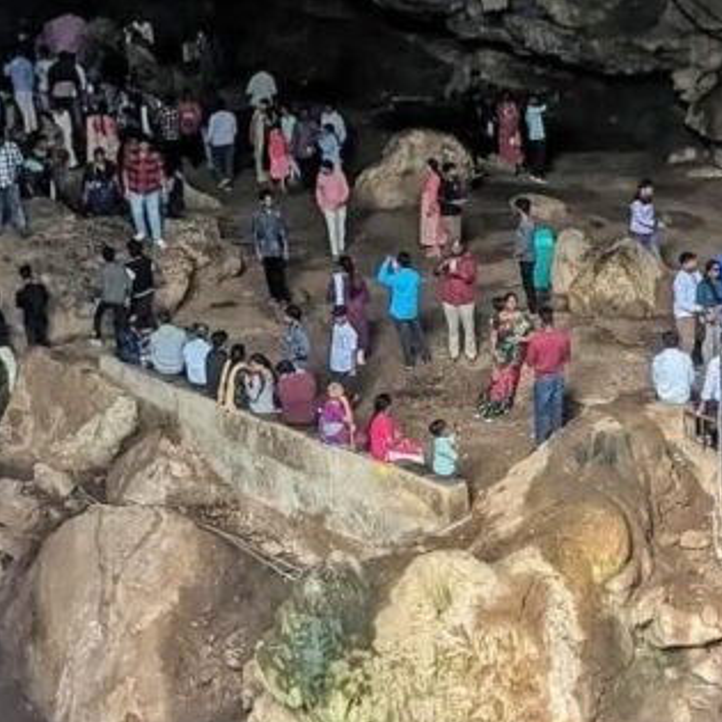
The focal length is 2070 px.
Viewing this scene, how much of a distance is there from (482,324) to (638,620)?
499cm

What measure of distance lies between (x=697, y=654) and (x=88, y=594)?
18.7 ft

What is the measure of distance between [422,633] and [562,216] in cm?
787

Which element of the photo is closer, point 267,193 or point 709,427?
point 709,427

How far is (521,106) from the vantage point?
25906 mm

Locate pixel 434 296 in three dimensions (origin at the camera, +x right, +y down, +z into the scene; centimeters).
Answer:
(75, -65, 2105)

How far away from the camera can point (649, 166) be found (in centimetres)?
2563

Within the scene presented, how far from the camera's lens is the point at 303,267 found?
22283 millimetres

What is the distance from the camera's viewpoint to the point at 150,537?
18.5m

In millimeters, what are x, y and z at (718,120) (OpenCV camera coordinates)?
(4601, -3099, 26289)

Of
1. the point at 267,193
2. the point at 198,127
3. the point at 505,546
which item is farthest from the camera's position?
the point at 198,127

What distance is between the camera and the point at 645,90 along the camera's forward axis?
1110 inches

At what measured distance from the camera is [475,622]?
1570cm

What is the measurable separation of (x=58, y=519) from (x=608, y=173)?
885 cm

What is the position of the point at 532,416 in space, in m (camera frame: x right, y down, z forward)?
(1.52, 0.48, 18.17)

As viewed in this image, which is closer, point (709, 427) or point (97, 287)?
point (709, 427)

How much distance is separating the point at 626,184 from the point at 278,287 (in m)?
5.51

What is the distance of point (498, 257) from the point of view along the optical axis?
22020 millimetres

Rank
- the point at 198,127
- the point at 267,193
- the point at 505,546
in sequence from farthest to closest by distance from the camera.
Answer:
the point at 198,127 > the point at 267,193 > the point at 505,546

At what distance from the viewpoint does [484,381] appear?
1931 cm

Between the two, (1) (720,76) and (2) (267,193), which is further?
(1) (720,76)

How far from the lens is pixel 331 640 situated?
16.4 m

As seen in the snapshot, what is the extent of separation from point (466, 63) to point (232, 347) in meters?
11.6
